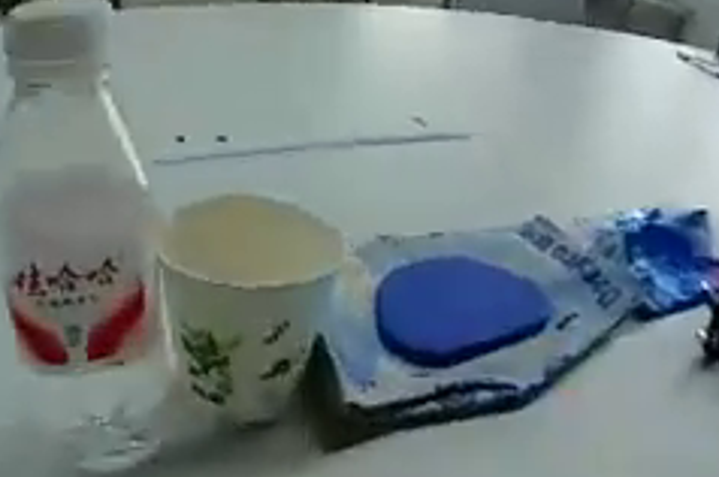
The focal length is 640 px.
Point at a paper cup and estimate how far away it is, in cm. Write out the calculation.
Pixel: (249, 261)
Opposite edges: (203, 401), (269, 200)
Size in pixels = √((269 − 203)² + (401 − 200)²) = 212 px
Physical size ≈ 8.8 cm
Distance = focal length × physical size / size in pixels = 640 × 8.8 / 212 = 26.6 cm
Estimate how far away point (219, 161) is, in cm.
47.5
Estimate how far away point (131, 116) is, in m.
0.535
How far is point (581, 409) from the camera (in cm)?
30.3
